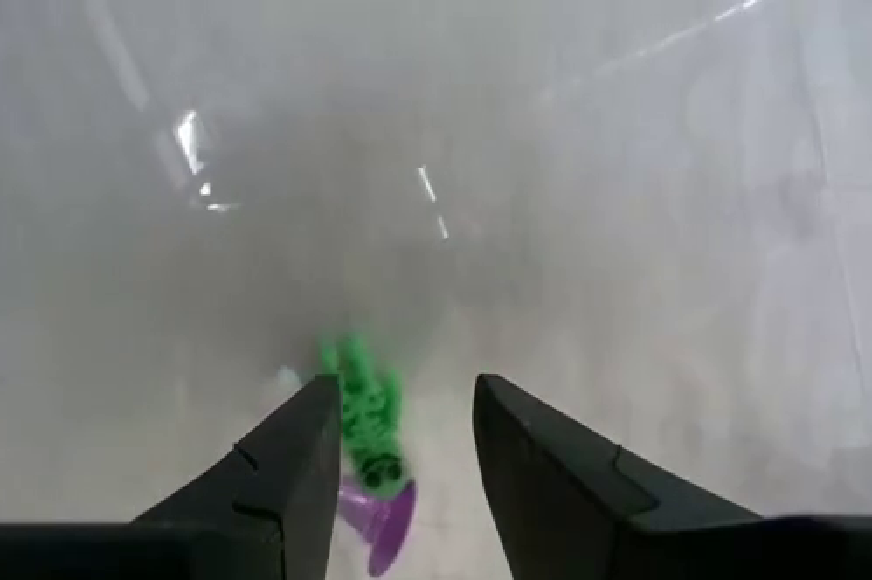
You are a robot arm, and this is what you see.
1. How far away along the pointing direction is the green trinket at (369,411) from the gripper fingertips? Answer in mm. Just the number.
8
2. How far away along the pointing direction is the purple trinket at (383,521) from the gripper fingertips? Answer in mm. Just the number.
9
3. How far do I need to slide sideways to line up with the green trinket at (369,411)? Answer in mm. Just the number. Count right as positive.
-10
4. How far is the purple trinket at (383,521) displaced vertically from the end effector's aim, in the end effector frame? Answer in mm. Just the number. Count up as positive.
-35
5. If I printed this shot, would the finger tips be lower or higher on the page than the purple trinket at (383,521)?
higher
